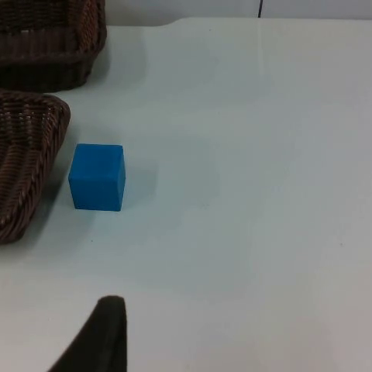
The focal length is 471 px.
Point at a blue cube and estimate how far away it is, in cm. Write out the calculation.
Location: (98, 177)
Edges: (95, 210), (97, 144)
Span in the image = √((97 − 95)² + (210 − 144)²) = 66 px
Physical span ≈ 6.8 cm
Depth = focal length × physical span / span in the image = 471 × 6.8 / 66 = 48.5 cm
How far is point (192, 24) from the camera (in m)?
0.715
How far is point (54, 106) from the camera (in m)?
0.502
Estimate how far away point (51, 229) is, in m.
0.484
